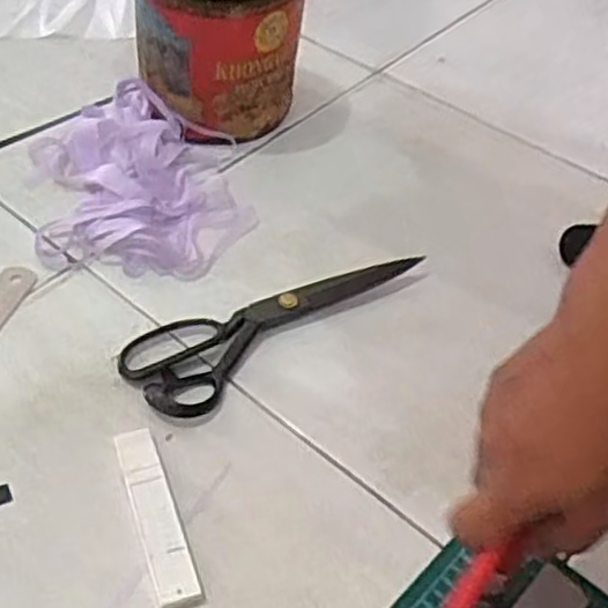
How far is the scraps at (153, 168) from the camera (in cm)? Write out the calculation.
Edge pixels: (40, 228), (253, 227)
Physical size ≈ 18.4 cm
Size in the image = √((253 − 40)² + (228 − 227)²) = 213 px
Focal length ≈ 800 px
Depth = focal length × physical size / size in the image = 800 × 18.4 / 213 = 69.1 cm
